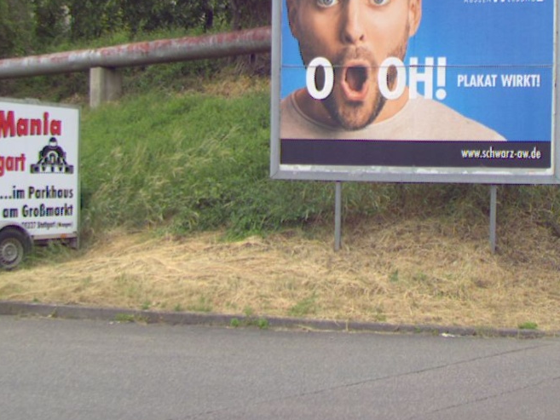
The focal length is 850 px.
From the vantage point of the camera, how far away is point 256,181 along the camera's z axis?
41.9ft

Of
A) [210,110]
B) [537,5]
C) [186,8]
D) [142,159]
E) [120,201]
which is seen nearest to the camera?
[537,5]

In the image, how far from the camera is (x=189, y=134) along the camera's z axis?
15.3m

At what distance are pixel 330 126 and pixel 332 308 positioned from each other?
124 inches

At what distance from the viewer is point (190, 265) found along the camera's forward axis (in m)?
10.2

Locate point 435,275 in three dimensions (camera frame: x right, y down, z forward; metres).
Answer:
(1.82, 0.74, 9.82)

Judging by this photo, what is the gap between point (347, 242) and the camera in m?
11.4

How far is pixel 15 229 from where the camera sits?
11.7m

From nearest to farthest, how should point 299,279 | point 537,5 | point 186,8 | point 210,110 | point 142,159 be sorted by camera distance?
1. point 299,279
2. point 537,5
3. point 142,159
4. point 210,110
5. point 186,8

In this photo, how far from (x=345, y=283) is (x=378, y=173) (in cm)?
212

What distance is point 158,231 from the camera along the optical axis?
41.4 ft

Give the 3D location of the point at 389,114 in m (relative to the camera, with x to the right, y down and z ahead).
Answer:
(1.45, -1.21, 11.05)

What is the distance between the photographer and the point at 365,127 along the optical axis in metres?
11.1

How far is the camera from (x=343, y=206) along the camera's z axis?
11363 millimetres

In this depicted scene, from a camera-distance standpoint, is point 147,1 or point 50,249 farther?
point 147,1

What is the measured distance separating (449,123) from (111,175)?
638 cm

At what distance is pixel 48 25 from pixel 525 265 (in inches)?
1473

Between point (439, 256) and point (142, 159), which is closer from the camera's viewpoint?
point (439, 256)

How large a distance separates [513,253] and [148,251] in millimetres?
4897

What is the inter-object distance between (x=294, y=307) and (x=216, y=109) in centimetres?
835

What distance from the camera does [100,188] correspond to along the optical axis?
14.7 m

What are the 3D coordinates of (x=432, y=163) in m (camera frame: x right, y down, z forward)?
(2.03, -0.59, 11.16)

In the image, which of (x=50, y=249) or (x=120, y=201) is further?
(x=120, y=201)
